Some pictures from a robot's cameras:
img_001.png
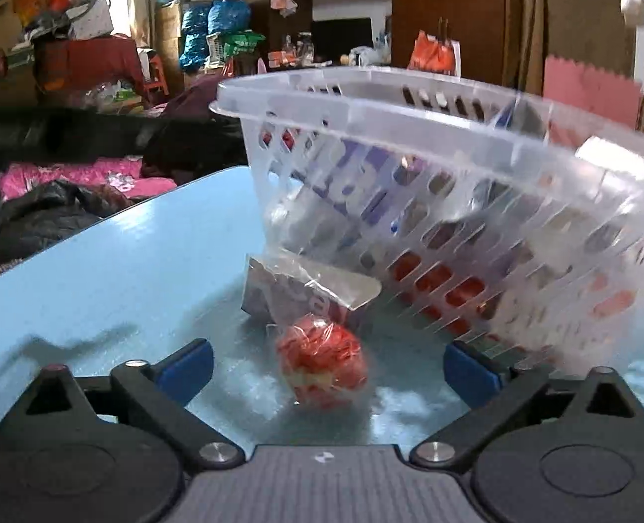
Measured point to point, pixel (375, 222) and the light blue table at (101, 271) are 0.221 metres apart.
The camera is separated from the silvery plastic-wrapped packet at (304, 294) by 0.178 metres.
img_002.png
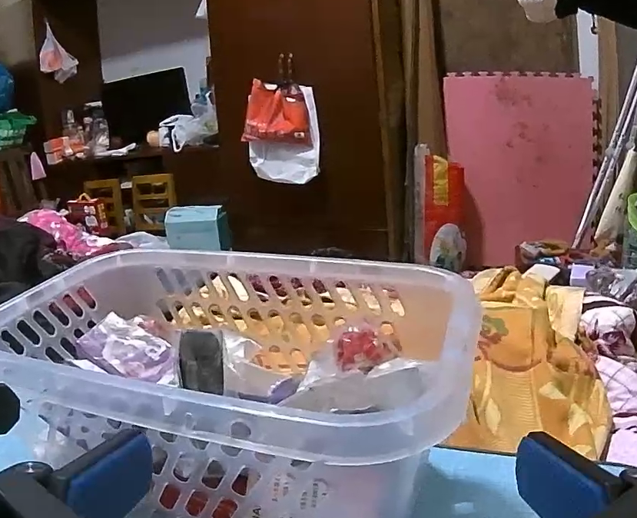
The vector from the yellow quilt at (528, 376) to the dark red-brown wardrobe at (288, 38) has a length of 2.015 metres.
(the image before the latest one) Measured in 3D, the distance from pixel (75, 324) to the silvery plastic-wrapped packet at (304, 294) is 0.163 metres.
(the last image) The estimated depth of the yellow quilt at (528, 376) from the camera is 0.849 metres.
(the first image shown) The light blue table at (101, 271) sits 0.258 metres from the camera.
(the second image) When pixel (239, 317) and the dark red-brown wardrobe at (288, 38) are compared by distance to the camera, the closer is pixel (239, 317).
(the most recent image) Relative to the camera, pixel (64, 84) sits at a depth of 3.095 metres.
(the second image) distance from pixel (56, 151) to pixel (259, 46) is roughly 1.386 metres
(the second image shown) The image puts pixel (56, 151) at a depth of 3.022 metres.
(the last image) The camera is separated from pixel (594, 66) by 2.509 metres.
